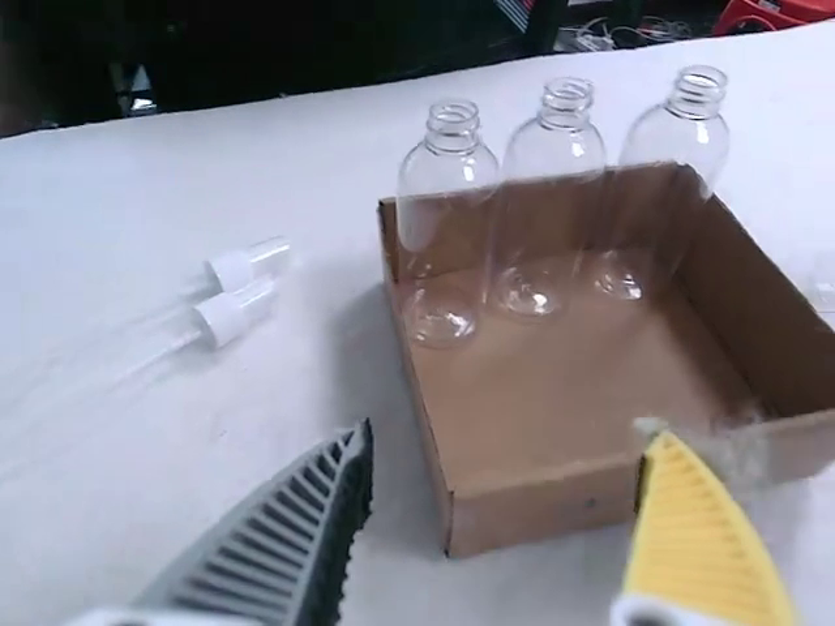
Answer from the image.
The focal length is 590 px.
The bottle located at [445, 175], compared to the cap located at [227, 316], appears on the right side in the image.
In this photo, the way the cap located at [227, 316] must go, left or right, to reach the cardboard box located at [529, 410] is right.
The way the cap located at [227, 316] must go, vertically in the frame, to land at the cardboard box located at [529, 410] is down.
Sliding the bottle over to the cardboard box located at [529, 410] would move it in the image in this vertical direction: down.
